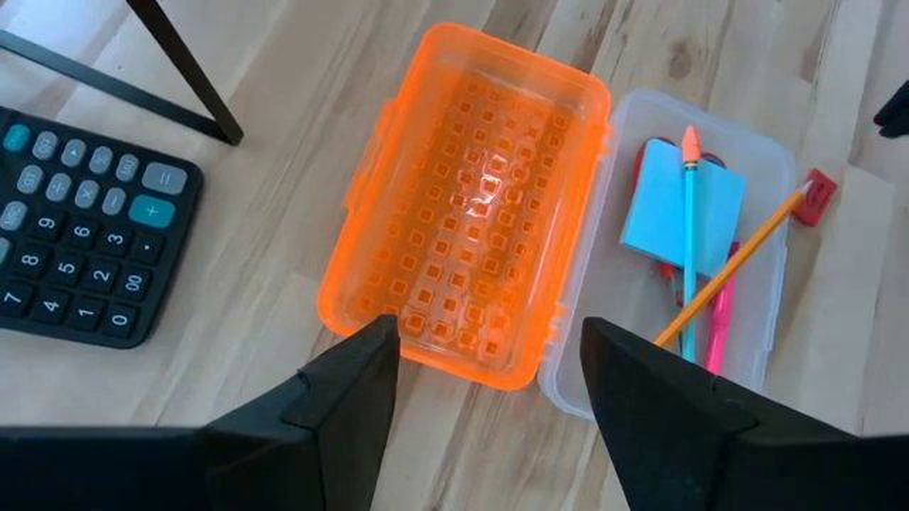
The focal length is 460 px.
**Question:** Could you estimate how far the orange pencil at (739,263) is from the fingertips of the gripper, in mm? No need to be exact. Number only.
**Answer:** 256

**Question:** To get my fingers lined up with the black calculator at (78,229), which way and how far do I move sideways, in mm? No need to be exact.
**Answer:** 230 to the left

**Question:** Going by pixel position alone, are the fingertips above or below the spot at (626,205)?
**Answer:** below

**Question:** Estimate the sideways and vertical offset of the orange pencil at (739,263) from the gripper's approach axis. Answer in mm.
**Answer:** 173 to the right; 49 down

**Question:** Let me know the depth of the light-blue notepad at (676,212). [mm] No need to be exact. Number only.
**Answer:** 306

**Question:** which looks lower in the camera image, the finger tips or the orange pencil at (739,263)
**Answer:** the finger tips

